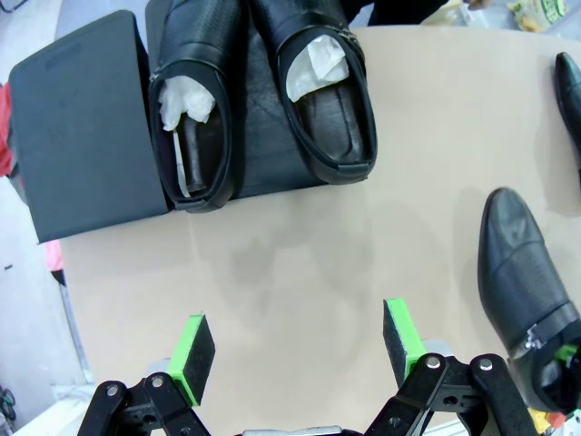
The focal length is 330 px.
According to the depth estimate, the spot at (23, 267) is 56.2 inches from the camera.
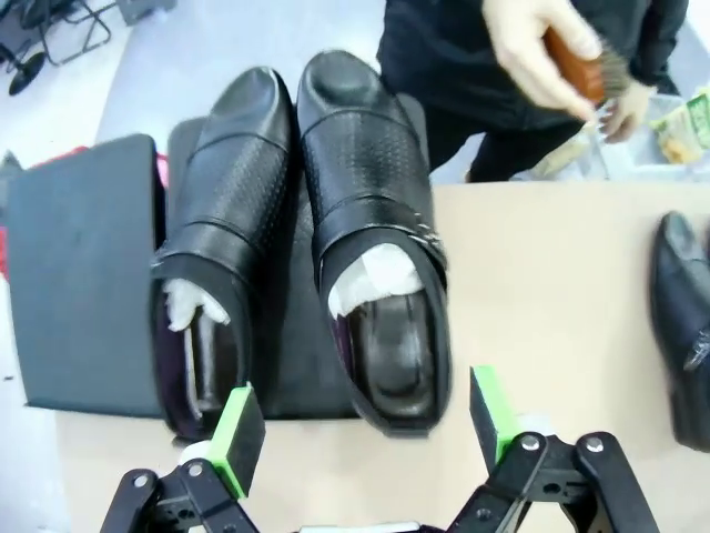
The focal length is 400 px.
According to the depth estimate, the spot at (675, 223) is 13.7 inches from the camera.
